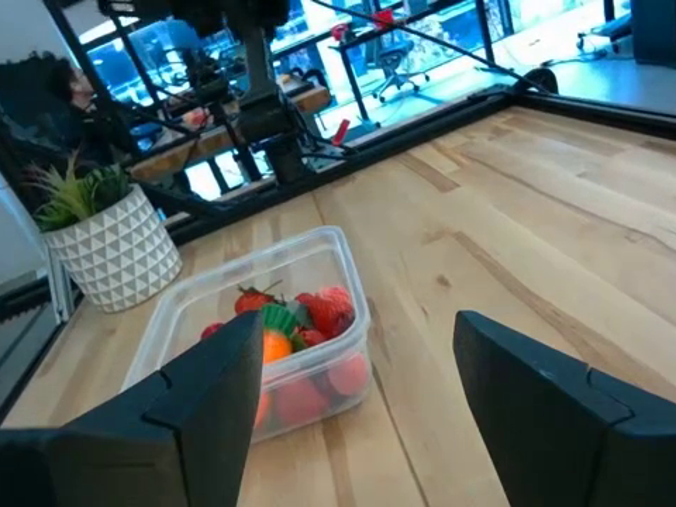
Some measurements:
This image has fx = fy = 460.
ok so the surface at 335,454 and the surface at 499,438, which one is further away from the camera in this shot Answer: the surface at 335,454
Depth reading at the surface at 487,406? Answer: 9.1 cm
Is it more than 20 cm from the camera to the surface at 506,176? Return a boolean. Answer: true
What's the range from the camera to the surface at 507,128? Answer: 67.1 cm
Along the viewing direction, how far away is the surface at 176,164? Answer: 168.0 cm
